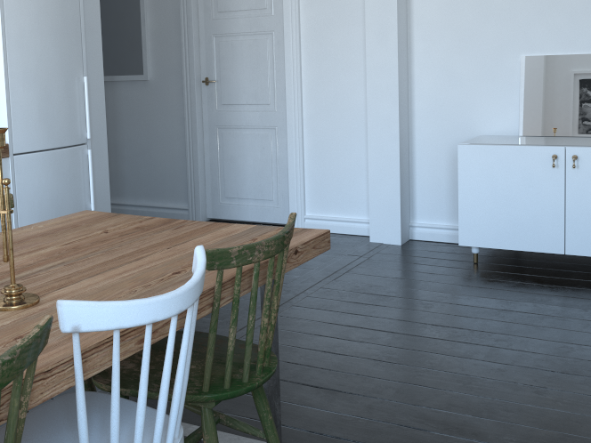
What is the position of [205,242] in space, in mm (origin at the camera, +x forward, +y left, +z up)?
(2387, 275, -63)

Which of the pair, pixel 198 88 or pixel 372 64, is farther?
pixel 198 88

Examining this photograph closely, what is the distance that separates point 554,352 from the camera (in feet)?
11.2

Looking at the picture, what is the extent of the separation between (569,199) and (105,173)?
274 centimetres

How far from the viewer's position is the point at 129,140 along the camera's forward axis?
6490 millimetres

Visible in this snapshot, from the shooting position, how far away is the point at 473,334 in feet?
12.0

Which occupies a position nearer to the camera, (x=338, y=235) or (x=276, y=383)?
(x=276, y=383)

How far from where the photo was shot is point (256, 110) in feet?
19.5

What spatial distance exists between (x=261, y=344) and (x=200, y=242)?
0.46m

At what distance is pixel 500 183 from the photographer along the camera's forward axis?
15.1 feet

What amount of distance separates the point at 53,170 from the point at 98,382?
8.16 feet

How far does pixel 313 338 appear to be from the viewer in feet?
11.9

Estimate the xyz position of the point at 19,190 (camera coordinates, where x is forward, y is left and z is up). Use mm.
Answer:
(4106, 1468, 161)

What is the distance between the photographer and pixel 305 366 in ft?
10.9

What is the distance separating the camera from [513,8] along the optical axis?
16.1ft

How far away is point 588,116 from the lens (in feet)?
15.8

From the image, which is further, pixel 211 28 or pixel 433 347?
pixel 211 28

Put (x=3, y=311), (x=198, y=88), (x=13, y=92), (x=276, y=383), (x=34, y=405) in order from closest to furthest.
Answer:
(x=34, y=405), (x=3, y=311), (x=276, y=383), (x=13, y=92), (x=198, y=88)

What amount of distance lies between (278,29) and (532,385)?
3.49 m

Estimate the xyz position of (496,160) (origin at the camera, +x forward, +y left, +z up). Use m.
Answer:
(4.60, -1.16, 0.36)

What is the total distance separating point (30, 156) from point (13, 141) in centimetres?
13

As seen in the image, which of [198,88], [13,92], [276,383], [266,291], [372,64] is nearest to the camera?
[266,291]

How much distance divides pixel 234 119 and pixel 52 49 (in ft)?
6.74
